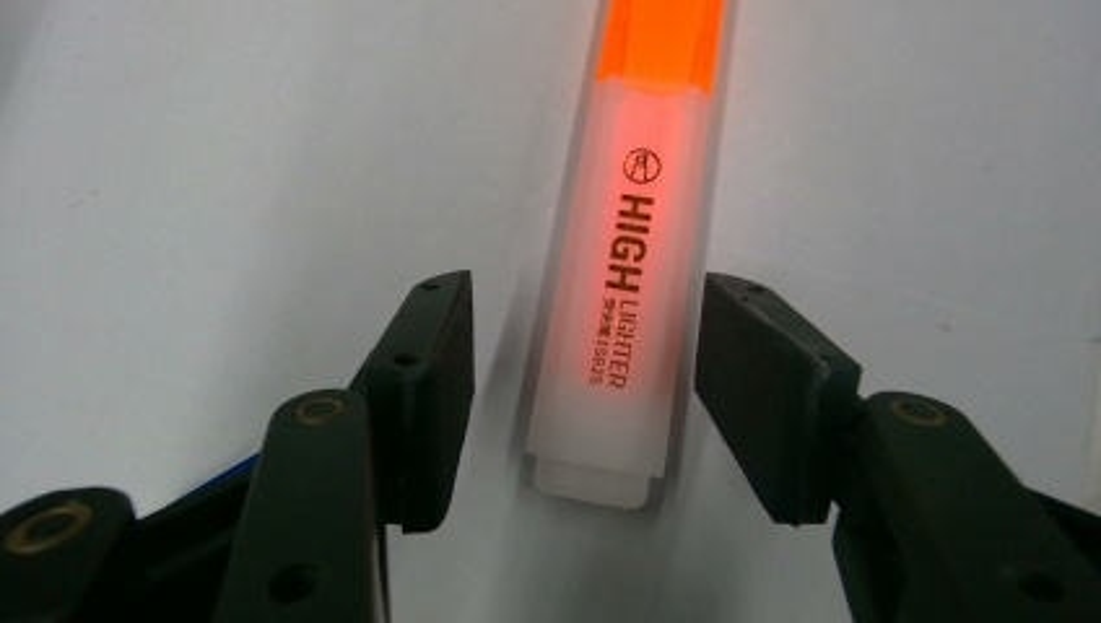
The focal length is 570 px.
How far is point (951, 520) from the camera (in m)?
0.06
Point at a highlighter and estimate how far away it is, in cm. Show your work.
Pixel: (601, 408)
Edge pixels: (564, 237), (692, 257)
Apparent size = sqrt((692 - 564)^2 + (257 - 237)^2) = 130 px
Actual size: about 2.2 cm
Depth = focal length * actual size / apparent size = 570 * 2.2 / 130 = 9.6 cm
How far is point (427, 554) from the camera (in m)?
0.11
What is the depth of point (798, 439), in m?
0.07
